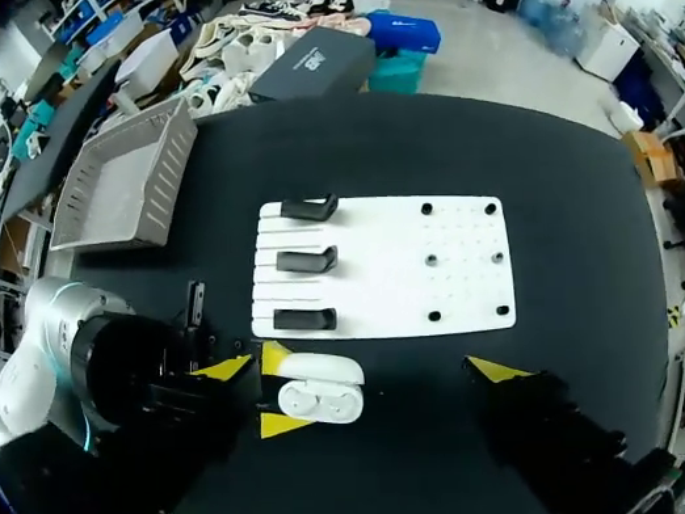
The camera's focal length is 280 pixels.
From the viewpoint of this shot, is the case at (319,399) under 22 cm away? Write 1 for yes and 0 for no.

1

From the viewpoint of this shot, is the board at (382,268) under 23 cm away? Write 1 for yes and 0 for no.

0

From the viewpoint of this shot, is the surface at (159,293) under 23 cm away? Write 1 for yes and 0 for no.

0

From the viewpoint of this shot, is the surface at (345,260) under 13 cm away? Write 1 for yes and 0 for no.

0

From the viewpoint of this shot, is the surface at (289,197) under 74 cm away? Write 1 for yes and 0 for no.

1

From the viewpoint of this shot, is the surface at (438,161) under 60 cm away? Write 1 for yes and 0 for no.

1

